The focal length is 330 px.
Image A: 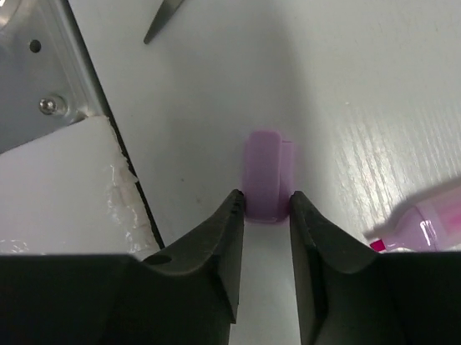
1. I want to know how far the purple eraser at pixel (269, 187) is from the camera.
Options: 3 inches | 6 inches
6 inches
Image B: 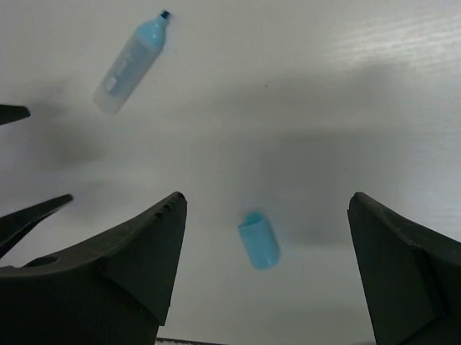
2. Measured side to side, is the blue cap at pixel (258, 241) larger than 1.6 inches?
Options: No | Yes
No
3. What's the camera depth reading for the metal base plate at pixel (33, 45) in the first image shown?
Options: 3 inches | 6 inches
6 inches
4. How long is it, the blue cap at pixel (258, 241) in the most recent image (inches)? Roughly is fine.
2 inches
